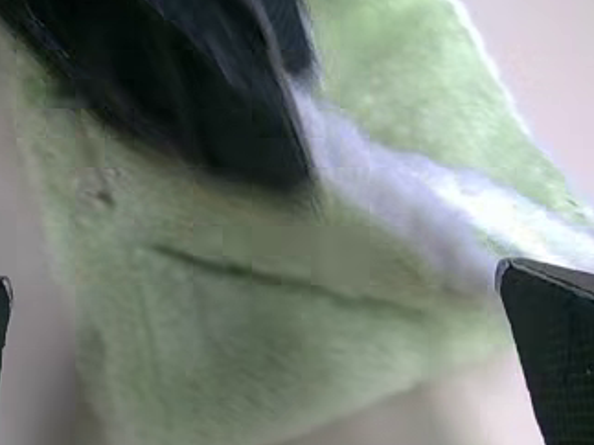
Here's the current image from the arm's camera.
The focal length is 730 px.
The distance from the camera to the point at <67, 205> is 145 millimeters.
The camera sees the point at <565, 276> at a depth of 95 millimeters.
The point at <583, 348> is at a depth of 86 millimeters.
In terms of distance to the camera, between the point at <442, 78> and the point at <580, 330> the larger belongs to the point at <442, 78>.
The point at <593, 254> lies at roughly 147 millimeters from the camera.
